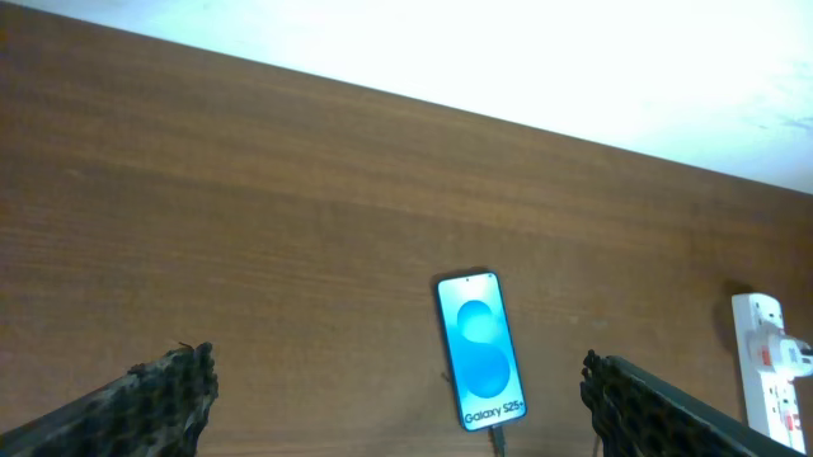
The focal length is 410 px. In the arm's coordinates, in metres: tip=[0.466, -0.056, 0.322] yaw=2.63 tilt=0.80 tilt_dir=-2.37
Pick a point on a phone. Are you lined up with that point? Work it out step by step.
Phone: pixel (489, 394)
Going straight down, the gripper lands at: (310, 360)
Error right in the image ≈ 0.188 m
Error up in the image ≈ -0.032 m
Image right, in the arm's axes = (cos(yaw), sin(yaw)) = (cos(2.63), sin(2.63)) = (-0.872, 0.490)
Image up, in the arm's axes = (-sin(yaw), cos(yaw)) = (-0.490, -0.872)
Move = error right × image right + error up × image up = 0.188 × (-0.872, 0.490) + (-0.032) × (-0.490, -0.872) = (-0.148, 0.120) m
Goal = tip + move = (0.466, -0.056) + (-0.148, 0.120) = (0.318, 0.064) m
Length of the move = √((-0.148)² + 0.120²) = 0.191 m
Lined up (within 0.02 m)? 0.191 ≥ 0.02, so no
